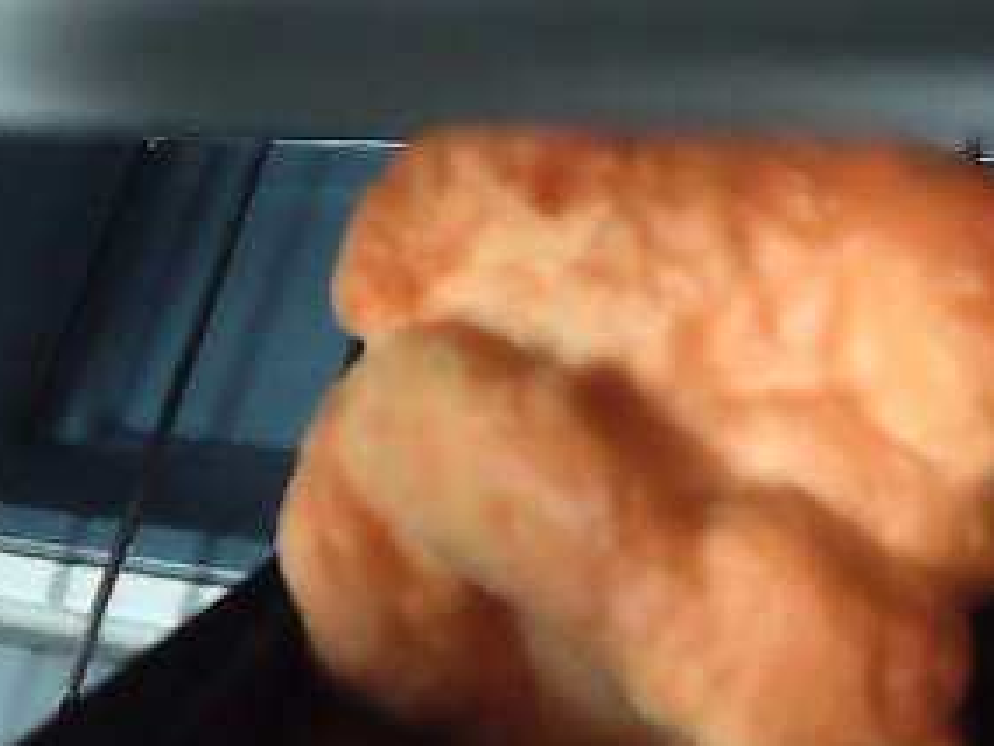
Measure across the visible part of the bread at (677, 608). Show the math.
Real size ≈ 4.2 cm
Opposite edges: (287, 579), (968, 631)
Size in the image = √((968 − 287)² + (631 − 579)²) = 683 px
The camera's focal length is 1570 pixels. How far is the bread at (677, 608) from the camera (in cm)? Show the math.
Distance from the camera = focal length × real size ÷ size in the image = 1570 × 4.2 ÷ 683 = 9.7 cm
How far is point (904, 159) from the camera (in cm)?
9.6
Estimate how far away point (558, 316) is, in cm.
9.7
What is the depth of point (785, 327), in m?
0.095
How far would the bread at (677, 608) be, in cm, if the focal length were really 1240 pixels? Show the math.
Distance from the camera = focal length × real size ÷ size in the image = 1240 × 4.2 ÷ 683 = 7.6 cm
